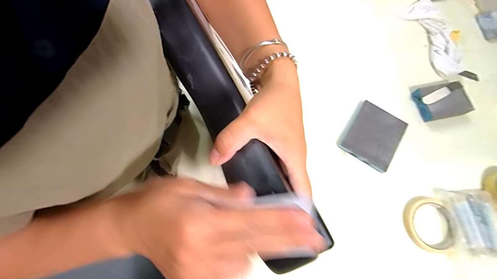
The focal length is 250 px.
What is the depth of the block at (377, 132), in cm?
48.6
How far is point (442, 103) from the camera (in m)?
0.494
